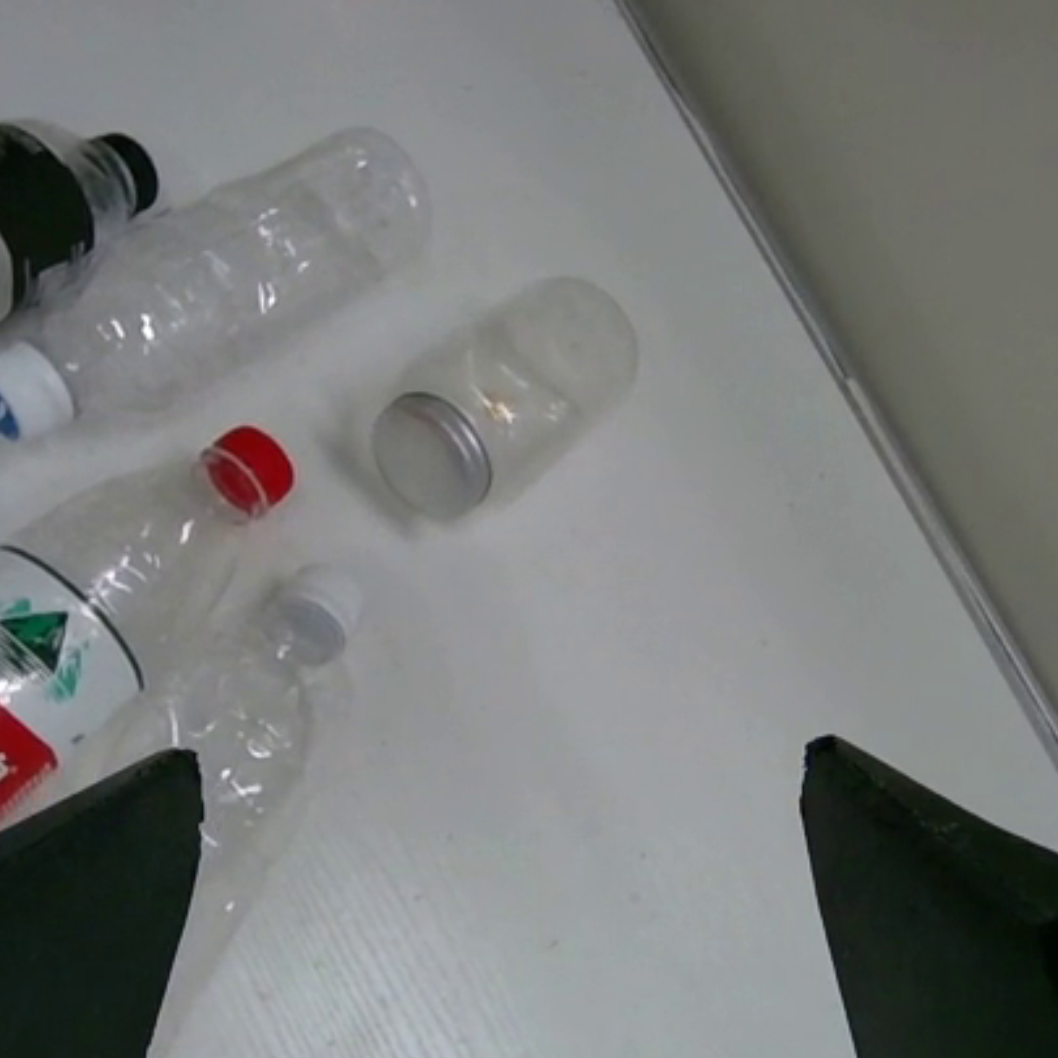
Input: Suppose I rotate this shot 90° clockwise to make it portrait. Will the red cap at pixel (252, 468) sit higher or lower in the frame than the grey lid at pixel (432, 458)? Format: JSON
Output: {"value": "higher"}
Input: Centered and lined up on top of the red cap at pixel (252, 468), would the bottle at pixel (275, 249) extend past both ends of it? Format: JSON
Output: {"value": "yes"}
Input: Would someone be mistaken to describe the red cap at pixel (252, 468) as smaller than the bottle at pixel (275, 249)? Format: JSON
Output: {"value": "no"}
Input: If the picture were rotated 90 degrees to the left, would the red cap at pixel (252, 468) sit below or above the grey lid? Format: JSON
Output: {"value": "below"}
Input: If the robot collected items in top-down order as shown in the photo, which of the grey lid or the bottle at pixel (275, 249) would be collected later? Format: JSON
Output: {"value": "the grey lid"}
